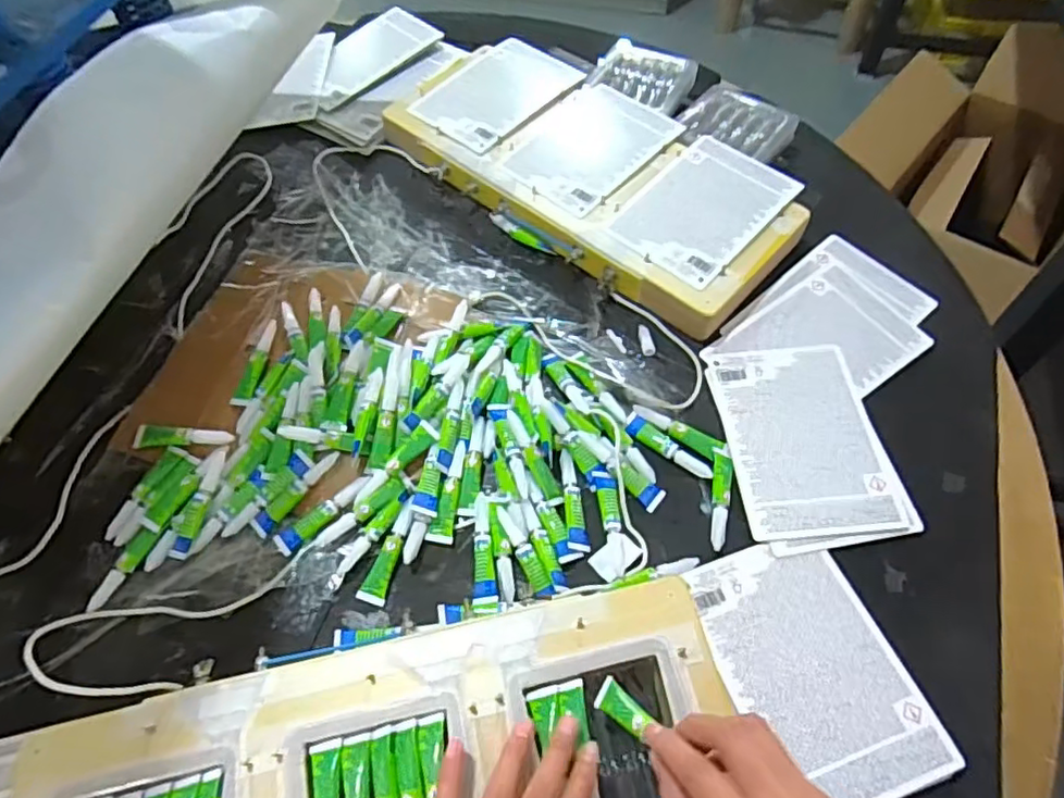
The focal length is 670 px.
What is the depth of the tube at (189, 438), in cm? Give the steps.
Opposite edges: (134, 437), (234, 437)
True size ≈ 8.2 cm
Apparent size = 234 - 134 = 100 px
Depth = focal length * true size / apparent size = 670 * 8.2 / 100 = 54.9 cm
